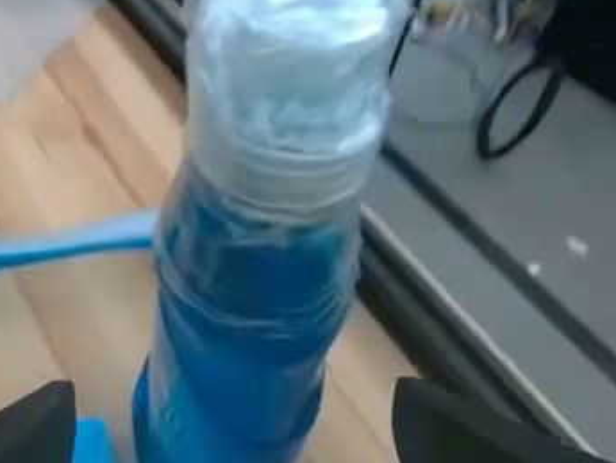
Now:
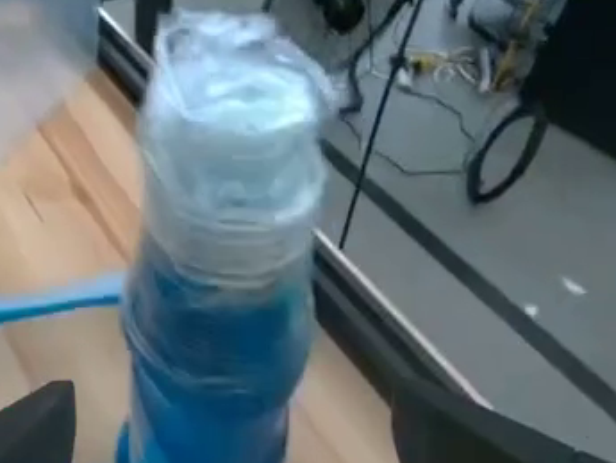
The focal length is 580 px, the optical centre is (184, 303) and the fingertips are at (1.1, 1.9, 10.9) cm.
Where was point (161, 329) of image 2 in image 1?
[201, 267]
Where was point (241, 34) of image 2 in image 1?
out of view
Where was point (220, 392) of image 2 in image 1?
[261, 335]
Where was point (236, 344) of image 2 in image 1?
[282, 284]
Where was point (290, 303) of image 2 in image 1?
[342, 242]
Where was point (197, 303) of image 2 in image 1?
[242, 239]
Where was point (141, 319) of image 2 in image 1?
[179, 256]
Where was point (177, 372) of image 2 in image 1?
[215, 313]
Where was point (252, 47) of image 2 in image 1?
out of view
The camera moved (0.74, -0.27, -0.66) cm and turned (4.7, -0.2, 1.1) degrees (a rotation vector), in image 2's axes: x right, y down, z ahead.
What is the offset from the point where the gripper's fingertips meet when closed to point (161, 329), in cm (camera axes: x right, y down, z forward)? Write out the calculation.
Match in image 1: (201, 267)
Lens distortion: small
With the camera's turn undone = (201, 267) rotated by (-4.7, 0.2, -1.1) degrees = (203, 314)
Shift in x = 203 - 161 = 42 px
Pixels from centre = 203 - 184 = 19 px
Depth = (focal length * move right - pixels from centre * move ahead) / shift = (580 * 0.74 - 19 * (-0.66)) / 42 = (429.2 - (-12.54)) / 42 = 441.74 / 42 = 10.5 cm
Right of the camera = (x - centre x) * depth / focal length = (161 - 184) * 10.5 / 580 = -0.4 cm
Down from the camera = (y - centre y) * depth / focal length = (329 - 303) * 10.5 / 580 = 0.5 cm
Offset = (right, down, depth) - fingertips = (-0.4, 0.5, 10.5) - (1.1, 1.9, 10.9) = (-1.5, -1.4, -0.4) cm
Between the fingers? maybe
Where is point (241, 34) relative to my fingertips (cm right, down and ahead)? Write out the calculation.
Match in image 1: out of view, so can't triangulate
Depth: about 9.1 cm
Right of the camera = (x - centre x) * depth / focal length = (241 - 184) * 9.1 / 580 = 0.9 cm
Down from the camera = (y - centre y) * depth / focal length = (34 - 303) * 9.1 / 580 = -4.2 cm
Offset = (right, down, depth) - fingertips = (0.9, -4.2, 9.1) - (1.1, 1.9, 10.9) = (-0.2, -6.1, -1.8) cm
Between the fingers? no
